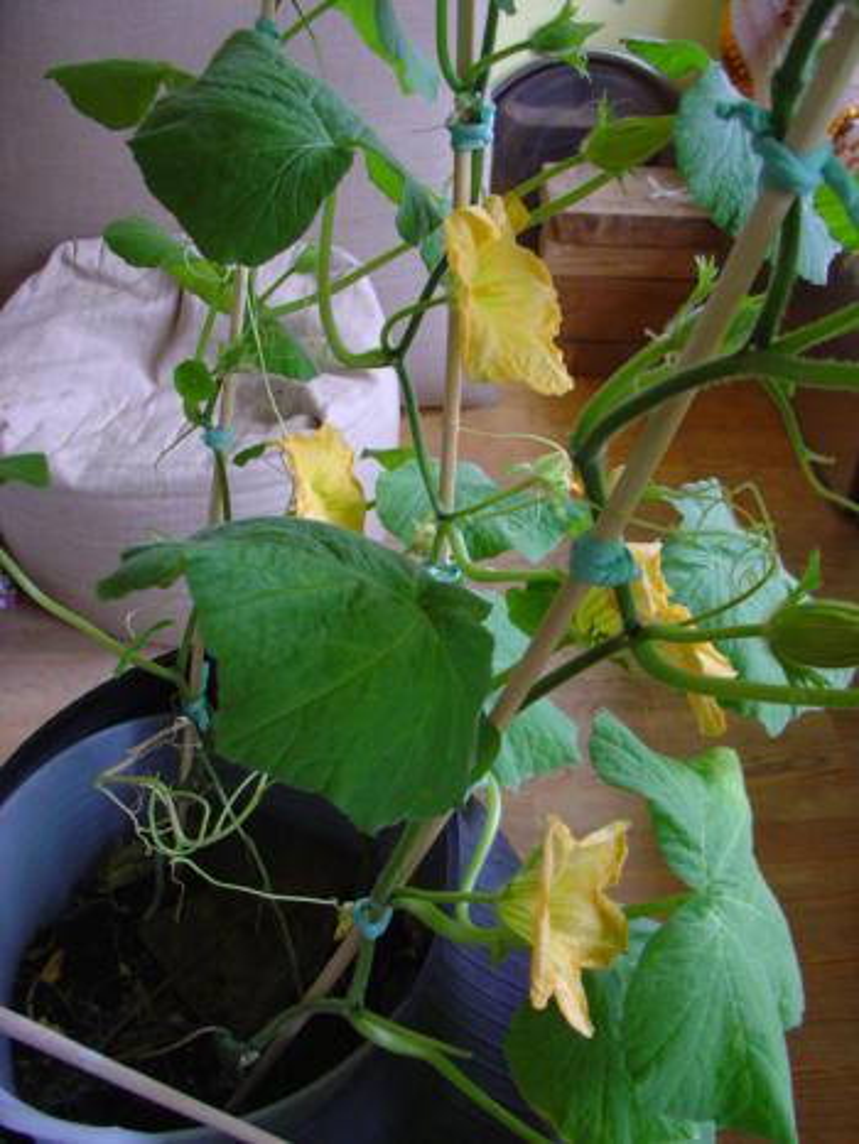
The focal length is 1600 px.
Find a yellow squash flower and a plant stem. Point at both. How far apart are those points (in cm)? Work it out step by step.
Yellow squash flower: at (568, 914), depth: about 79.9 cm
Plant stem: at (327, 298), depth: about 87.0 cm
Difference in the image plane: about 34.4 cm
Depth difference = 87.0 - 79.9 = 7.1 cm
Straight-line distance = sqrt(difference in the image plane^2 + depth difference^2) = sqrt(34.4^2 + 7.1^2) = 35.1 cm
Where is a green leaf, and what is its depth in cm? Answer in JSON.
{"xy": [335, 661], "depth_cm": 70.3}
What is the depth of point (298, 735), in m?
0.696
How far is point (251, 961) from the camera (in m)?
1.138
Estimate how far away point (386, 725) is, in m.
0.701
